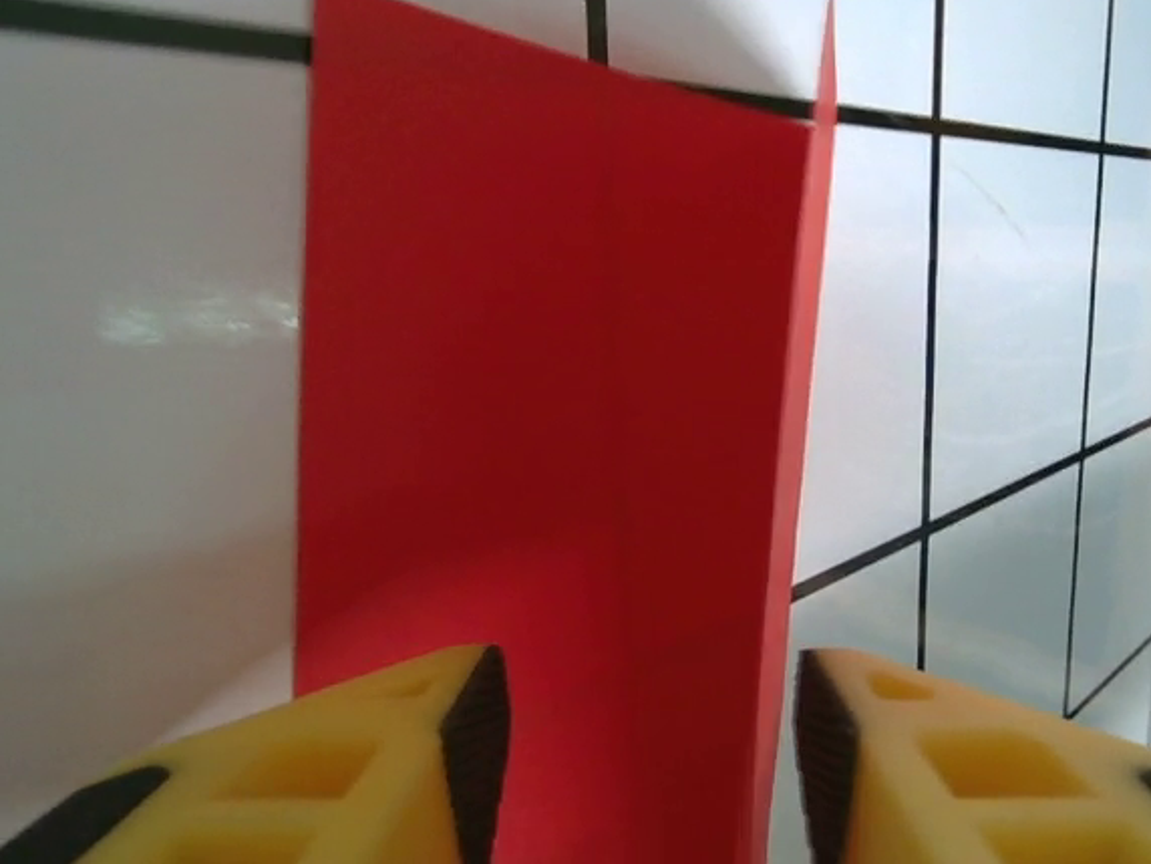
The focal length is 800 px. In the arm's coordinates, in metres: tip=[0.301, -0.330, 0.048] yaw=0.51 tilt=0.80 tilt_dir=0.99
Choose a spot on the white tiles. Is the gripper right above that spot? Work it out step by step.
White tiles: at (141, 309)
Spot straight below the gripper: (486, 596)
Gap right in the picture ≈ -0.042 m
Gap up in the picture ≈ 0.044 m
Picture right, in the arm's axes = (cos(yaw), sin(yaw)) = (cos(0.51), sin(0.51)) = (0.873, 0.488)
Picture up, in the arm's axes = (-sin(yaw), cos(yaw)) = (-0.488, 0.873)
Move = gap right × picture right + gap up × picture up = -0.042 × (0.873, 0.488) + 0.044 × (-0.488, 0.873) = (-0.058, 0.018) m
Target = tip + move = (0.301, -0.330) + (-0.058, 0.018) = (0.243, -0.312) m
Length of the move = √((-0.058)² + 0.018²) = 0.061 m
Lined up (within 0.02 m)? 0.061 ≥ 0.02, so no
